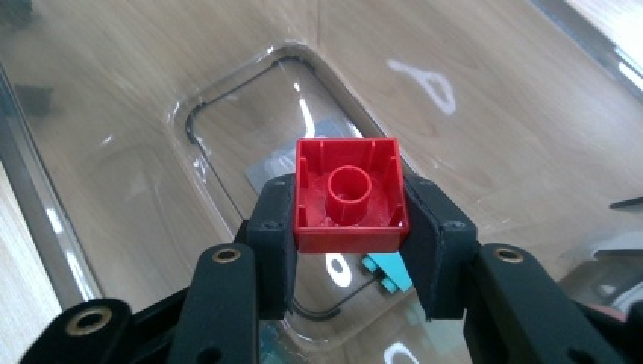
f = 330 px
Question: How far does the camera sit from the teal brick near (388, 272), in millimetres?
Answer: The teal brick near (388, 272) sits about 188 mm away.

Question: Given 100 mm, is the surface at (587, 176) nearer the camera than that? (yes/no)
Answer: No

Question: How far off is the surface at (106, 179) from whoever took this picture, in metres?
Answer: Close to 0.226 m.

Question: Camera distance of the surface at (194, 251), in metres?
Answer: 0.210 m.

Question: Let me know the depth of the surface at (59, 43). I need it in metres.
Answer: The surface at (59, 43) sits about 0.261 m away.

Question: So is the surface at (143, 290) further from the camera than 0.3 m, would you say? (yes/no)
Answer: No

